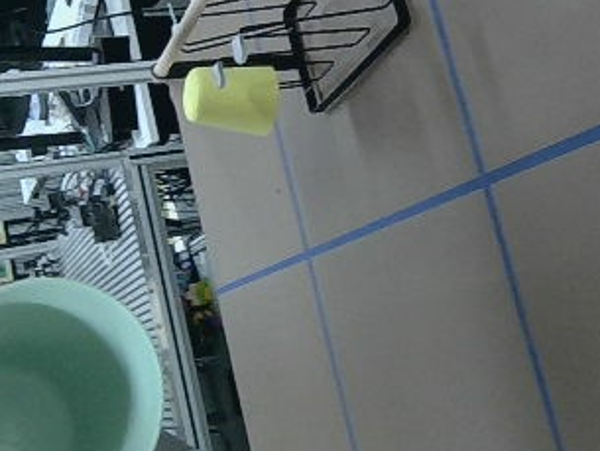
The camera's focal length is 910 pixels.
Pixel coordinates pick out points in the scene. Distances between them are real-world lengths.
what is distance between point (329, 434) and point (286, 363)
13.2 cm
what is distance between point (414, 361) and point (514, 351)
18.0 cm
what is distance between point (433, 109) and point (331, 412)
47.8 cm
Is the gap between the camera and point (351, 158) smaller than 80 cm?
nope
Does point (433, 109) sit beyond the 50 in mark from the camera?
nope
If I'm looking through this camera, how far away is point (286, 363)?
125.9 cm
